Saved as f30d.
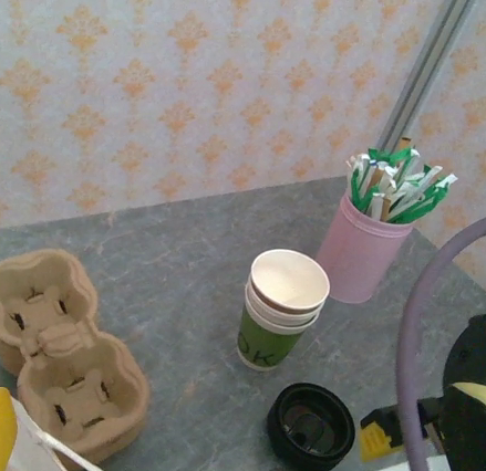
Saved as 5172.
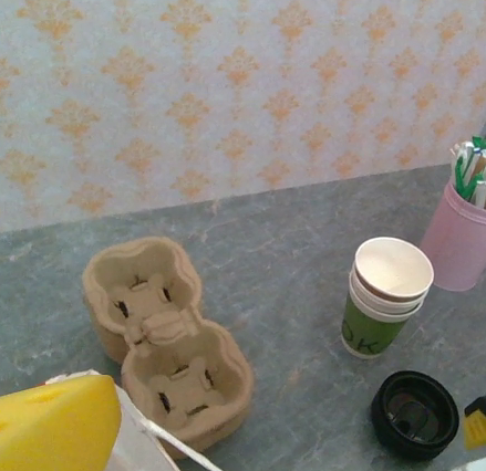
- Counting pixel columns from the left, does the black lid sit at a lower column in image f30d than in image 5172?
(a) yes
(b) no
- a
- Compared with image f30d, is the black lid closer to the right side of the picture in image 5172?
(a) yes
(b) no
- a
